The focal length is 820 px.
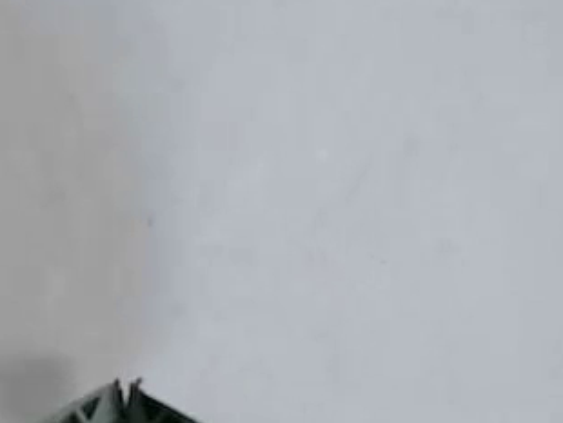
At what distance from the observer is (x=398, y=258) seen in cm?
13.6

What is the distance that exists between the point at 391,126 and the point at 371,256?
0.81 inches

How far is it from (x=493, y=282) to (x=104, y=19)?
7.5cm

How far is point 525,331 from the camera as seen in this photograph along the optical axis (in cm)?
14.3

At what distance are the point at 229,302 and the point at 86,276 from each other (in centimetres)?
2.3

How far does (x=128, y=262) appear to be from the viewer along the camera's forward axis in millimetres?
126

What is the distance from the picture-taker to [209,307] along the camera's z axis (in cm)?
12.9

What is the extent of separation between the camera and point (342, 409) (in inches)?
5.35

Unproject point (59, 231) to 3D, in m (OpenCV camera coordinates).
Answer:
(-0.034, 0.003, 0.122)

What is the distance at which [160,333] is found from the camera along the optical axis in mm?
128

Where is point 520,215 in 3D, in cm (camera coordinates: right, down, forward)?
(3.8, 0.1, 14.1)

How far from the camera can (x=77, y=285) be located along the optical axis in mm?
124

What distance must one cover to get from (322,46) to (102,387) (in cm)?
6.1

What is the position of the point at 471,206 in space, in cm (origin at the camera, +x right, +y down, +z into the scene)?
(3.0, -0.1, 13.9)

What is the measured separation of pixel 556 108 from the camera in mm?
141

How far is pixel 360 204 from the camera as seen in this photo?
0.134 metres
